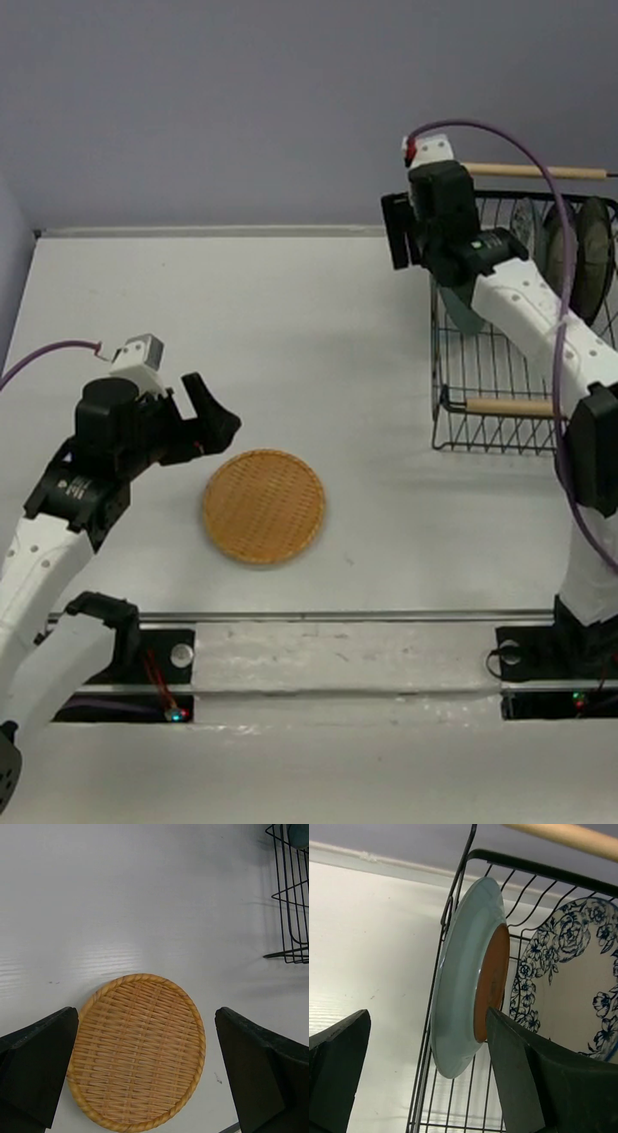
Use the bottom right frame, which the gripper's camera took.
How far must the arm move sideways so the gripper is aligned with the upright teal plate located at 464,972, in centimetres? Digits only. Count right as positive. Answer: +2.9
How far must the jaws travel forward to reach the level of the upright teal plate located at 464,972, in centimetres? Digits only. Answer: 5.9
